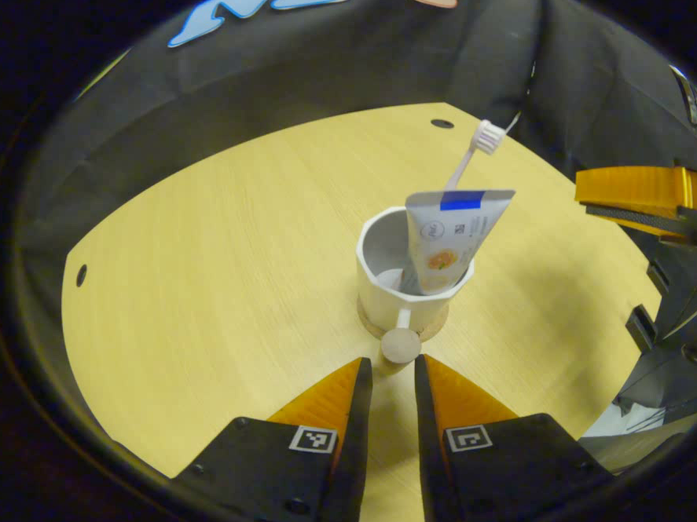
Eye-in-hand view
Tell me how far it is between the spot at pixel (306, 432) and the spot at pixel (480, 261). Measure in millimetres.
Just about 268 mm.
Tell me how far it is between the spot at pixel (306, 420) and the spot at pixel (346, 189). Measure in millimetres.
Just about 315 mm.
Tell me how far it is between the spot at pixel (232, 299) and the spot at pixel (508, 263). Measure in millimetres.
Just about 325 mm.
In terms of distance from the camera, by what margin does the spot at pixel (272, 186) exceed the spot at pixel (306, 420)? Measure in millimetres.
I'd say 273 mm.
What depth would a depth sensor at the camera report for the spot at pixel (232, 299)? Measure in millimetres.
It's about 255 mm away.
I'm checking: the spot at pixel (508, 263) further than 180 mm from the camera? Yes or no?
Yes
